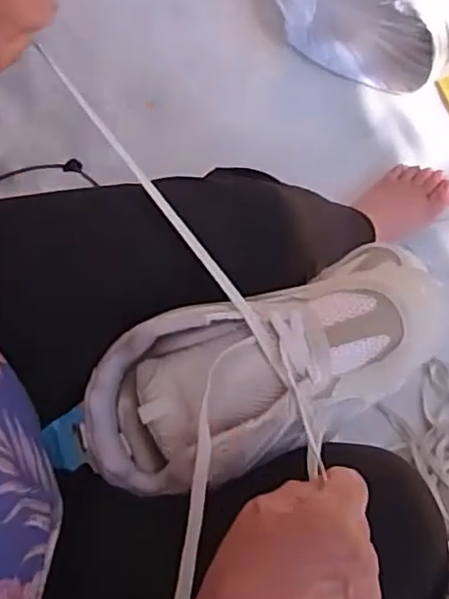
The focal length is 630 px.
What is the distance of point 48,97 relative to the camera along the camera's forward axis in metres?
0.78

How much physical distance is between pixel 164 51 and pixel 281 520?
2.602 ft

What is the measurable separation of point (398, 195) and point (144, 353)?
1.714 ft

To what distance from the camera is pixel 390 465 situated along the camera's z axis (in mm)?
449

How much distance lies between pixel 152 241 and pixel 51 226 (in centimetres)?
9.0

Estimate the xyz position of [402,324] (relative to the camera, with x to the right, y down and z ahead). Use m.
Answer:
(0.110, 0.014, 0.410)

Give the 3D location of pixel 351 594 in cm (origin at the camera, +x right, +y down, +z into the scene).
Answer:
(5.6, 13.3, 30.4)

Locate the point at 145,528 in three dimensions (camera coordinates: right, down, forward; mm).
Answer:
(-51, 143, 409)

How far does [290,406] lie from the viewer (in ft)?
1.30

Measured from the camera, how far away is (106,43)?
924mm

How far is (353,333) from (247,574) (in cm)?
16.6

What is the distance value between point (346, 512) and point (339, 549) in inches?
0.72

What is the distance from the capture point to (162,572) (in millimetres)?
386

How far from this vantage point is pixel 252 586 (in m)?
0.29

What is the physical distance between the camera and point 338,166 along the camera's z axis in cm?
85.3

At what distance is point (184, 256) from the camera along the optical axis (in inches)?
22.57

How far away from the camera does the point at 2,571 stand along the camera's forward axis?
1.000 ft

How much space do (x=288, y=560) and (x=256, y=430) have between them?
9.7 cm
